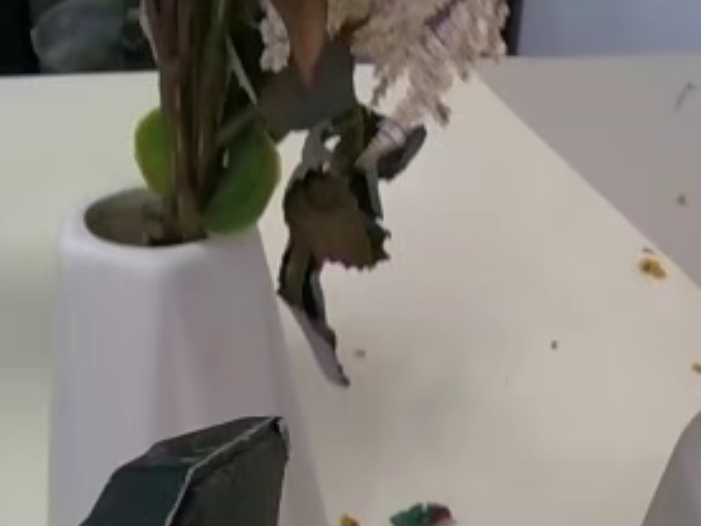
Give the depth of the surface at (57, 387) relative to the camera.
A) 232 mm B) 348 mm
A)

Please identify which of the surface at (415, 107) and the surface at (407, 405) is nearest the camera.
A) the surface at (407, 405) B) the surface at (415, 107)
B)

What's the range from the camera to the surface at (102, 453)?
A) 30 mm B) 58 mm C) 114 mm D) 225 mm
D)

From the camera's point of view, is the surface at (666, 255) more than 400 mm away?
A) No B) Yes
B)

How far is the surface at (415, 107) to the surface at (102, 453)?
A) 59 mm B) 102 mm C) 307 mm D) 177 mm
B)

Compute the depth of the surface at (247, 64) in camera coordinates.
A) 211 mm B) 869 mm C) 428 mm D) 1764 mm
A)

